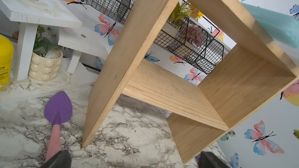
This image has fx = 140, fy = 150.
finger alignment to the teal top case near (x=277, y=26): Right by 22.3 centimetres, up by 6.0 centimetres.
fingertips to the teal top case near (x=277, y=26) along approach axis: 16.5 centimetres.
